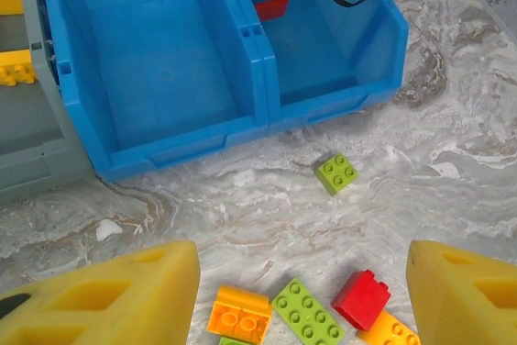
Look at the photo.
If the red brick seen at <362, 300> were pushed directly away from the centre of the photo, which way would it move in the image, left or right? Return JSON.
Answer: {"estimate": "right"}
To grab the orange brick seen at <240, 314> from the side while staying clear of the red brick seen at <362, 300>, approach from its left or right side, camera's view? Return JSON.
Answer: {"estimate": "left"}
If a tool sweeps the small green brick seen at <336, 172> rightward in the camera image, does the small green brick seen at <336, 172> get closer to the orange brick seen at <240, 314>? Return JSON.
Answer: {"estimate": "no"}
Pulling a blind down over this picture from the top, which disappears first: the small green brick seen at <336, 172> or the orange brick seen at <240, 314>? Return JSON.
Answer: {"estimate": "the small green brick"}
